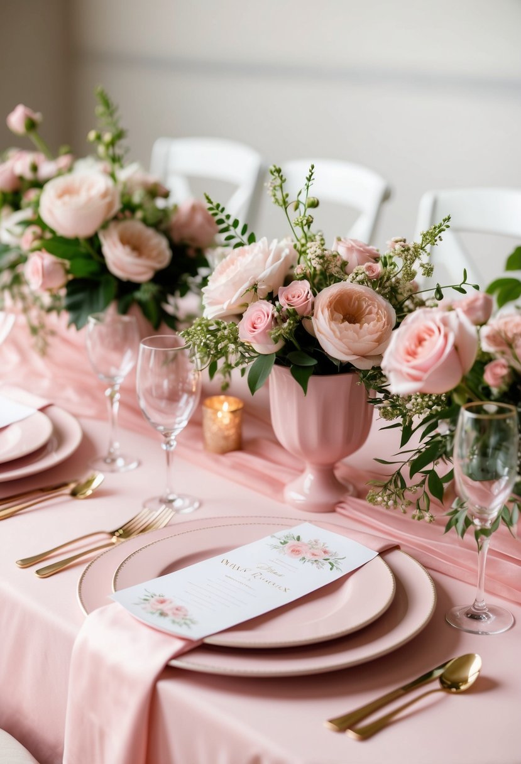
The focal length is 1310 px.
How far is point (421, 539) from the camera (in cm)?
127.7
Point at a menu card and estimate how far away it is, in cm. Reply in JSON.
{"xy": [244, 582], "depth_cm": 115.4}
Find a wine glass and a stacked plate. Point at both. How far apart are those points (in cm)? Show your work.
Wine glass: pixel (484, 496), depth ≈ 106.8 cm
Stacked plate: pixel (291, 626), depth ≈ 108.3 cm
Gap in the image plane ≈ 19.2 cm
Depth gap = 108.3 - 106.8 = 1.5 cm
Total distance = sqrt(gap in the image plane^2 + depth gap^2) = sqrt(19.2^2 + 1.5^2) = 19.3 cm
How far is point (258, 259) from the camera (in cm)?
128.4
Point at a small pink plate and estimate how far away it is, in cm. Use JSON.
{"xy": [282, 621], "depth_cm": 109.7}
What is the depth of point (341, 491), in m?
1.379
